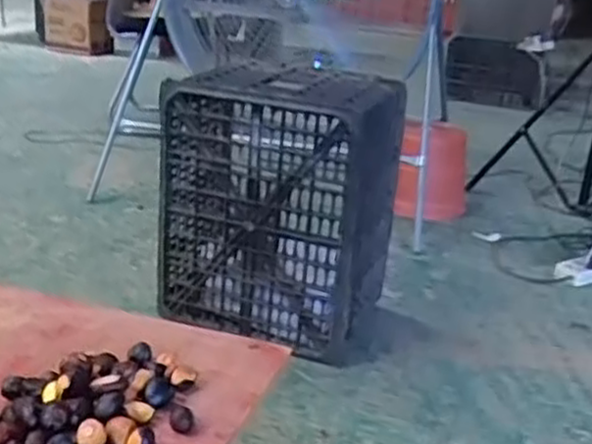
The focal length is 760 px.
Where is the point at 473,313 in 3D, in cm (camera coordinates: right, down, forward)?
(41.9, 21.5, 179.3)

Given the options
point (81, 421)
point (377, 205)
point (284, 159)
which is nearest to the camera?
point (81, 421)

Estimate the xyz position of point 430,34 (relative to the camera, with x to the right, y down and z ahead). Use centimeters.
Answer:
(41.4, -57.5, 233.6)

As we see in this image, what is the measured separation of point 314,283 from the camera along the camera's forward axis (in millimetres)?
1443

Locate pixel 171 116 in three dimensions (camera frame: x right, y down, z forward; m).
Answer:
(-0.235, -0.199, 1.430)

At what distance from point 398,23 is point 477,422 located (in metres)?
1.34

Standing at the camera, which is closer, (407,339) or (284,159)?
(284,159)

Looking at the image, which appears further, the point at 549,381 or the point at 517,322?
the point at 517,322

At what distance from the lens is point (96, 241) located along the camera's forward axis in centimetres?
200.8

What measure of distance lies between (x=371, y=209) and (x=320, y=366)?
1.045ft

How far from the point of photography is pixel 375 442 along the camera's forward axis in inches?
50.13

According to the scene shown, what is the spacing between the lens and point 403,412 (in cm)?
135.9

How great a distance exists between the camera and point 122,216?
7.248 feet

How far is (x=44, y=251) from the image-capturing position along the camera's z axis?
1.92 meters

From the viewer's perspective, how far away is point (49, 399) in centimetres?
55.7

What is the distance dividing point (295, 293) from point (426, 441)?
36.8cm

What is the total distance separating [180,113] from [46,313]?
75.0 centimetres

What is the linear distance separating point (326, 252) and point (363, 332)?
0.873 feet

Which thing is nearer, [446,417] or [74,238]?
[446,417]

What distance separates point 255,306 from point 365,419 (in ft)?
1.08

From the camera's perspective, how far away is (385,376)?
4.807 ft

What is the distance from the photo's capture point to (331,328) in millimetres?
1457

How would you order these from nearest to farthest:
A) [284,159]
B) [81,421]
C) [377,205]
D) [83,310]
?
[81,421], [83,310], [284,159], [377,205]
